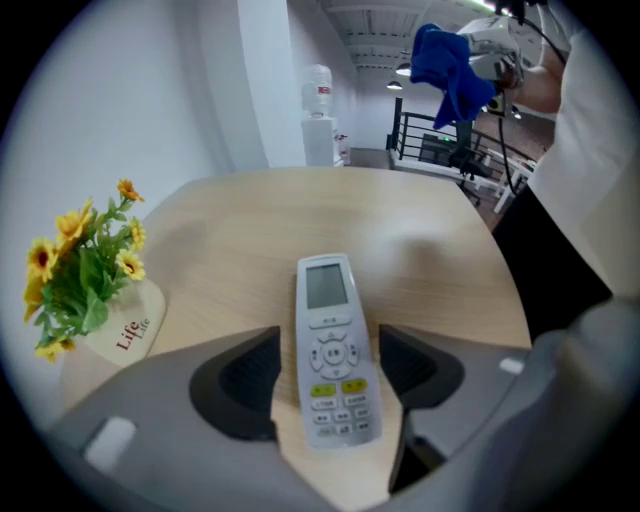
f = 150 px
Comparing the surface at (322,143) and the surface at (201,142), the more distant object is the surface at (322,143).
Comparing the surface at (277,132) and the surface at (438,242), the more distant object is the surface at (277,132).
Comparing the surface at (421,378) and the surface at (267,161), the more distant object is the surface at (267,161).
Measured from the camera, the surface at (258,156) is 0.672 meters away.
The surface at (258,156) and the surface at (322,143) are 0.821 meters apart.
